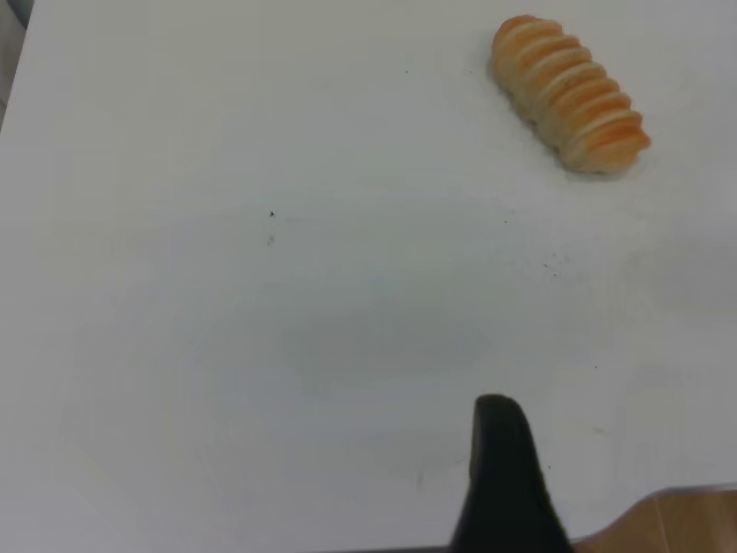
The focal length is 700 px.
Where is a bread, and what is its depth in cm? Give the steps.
Location: (561, 91)
Opposite edges: (502, 24), (629, 166)
Apparent size = √((629 - 502)² + (166 - 24)²) = 191 px
True size ≈ 14.6 cm
Depth = focal length · true size / apparent size = 700 · 14.6 / 191 = 53.5 cm
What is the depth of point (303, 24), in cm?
58.3
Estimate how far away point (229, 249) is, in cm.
49.1
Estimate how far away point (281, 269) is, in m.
0.48
